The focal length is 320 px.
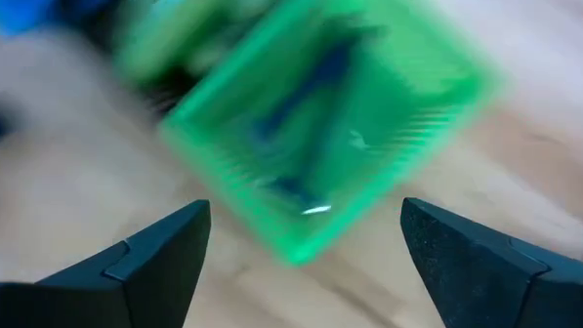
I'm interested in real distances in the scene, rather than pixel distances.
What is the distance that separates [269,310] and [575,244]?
0.229m

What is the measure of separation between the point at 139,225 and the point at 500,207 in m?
0.272

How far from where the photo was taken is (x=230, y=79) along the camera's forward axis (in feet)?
0.633

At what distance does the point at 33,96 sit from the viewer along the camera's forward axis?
0.249 metres

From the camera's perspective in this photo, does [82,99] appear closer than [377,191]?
No

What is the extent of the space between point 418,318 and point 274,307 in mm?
106

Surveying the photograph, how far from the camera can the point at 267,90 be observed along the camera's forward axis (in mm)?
234

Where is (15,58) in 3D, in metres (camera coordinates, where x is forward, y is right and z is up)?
(0.250, -0.224, 0.086)

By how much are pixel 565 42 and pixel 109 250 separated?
1.027ft

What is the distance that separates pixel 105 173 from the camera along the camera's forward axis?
0.803 feet

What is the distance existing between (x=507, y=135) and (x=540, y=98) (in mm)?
37

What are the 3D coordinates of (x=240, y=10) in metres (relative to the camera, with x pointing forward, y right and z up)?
(0.209, -0.034, 0.102)

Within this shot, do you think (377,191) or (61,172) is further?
(61,172)

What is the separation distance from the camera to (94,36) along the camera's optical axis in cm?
22.2

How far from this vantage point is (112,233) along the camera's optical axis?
24.3cm

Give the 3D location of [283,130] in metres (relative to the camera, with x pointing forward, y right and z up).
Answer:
(0.235, -0.006, 0.025)

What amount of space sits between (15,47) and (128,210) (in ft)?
0.535

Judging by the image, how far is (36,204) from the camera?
0.808ft

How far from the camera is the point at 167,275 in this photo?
0.074 meters

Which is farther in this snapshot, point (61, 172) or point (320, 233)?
point (61, 172)

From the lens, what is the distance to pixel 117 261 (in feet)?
0.209
